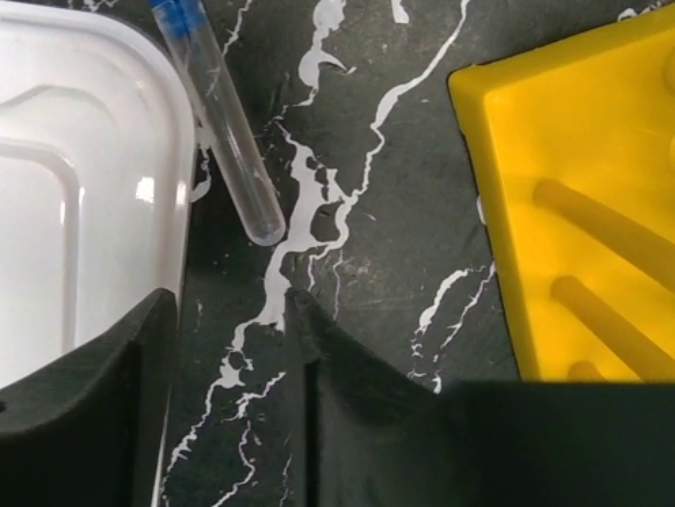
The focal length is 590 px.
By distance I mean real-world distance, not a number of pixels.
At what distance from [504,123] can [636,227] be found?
1.81 inches

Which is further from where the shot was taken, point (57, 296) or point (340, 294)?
point (340, 294)

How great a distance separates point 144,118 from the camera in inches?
6.16

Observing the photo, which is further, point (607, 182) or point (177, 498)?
point (177, 498)

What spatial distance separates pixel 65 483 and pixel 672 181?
0.583 ft

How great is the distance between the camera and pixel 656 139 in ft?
0.578

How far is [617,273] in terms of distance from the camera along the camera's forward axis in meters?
0.188

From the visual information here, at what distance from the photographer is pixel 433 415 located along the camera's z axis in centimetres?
4.2

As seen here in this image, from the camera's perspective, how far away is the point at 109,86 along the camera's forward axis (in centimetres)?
15.3

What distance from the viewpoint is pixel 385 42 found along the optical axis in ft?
0.561

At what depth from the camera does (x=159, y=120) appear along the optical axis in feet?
0.517

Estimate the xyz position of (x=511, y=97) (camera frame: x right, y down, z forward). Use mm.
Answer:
(47, -43, 166)

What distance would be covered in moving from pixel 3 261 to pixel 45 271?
1.3 cm

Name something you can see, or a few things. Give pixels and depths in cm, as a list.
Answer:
- capped tube [217, 103]: 17.1 cm

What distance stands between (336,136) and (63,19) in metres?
0.084

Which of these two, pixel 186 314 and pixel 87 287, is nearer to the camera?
pixel 87 287

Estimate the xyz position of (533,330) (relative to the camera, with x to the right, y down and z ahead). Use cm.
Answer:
(6.0, 2.4, 19.5)

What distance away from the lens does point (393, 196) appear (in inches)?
7.42
